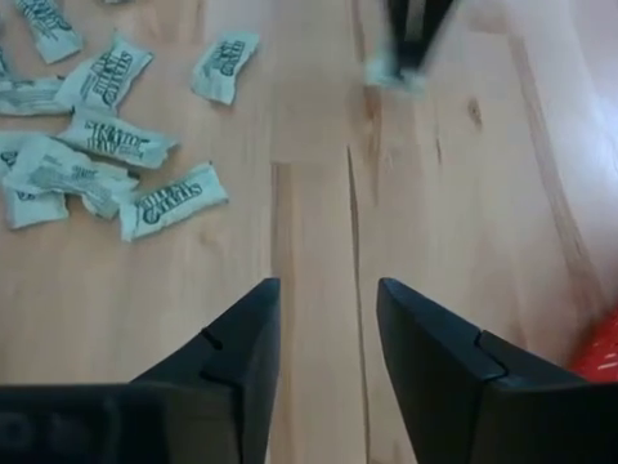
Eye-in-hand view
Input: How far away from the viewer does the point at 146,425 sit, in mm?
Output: 36 mm or so.
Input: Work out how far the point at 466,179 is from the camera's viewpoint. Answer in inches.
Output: Its depth is about 9.7 in.
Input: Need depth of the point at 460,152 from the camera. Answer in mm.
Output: 253 mm.
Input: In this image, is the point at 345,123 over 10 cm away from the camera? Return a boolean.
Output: True
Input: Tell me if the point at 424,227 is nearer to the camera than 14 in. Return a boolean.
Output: True
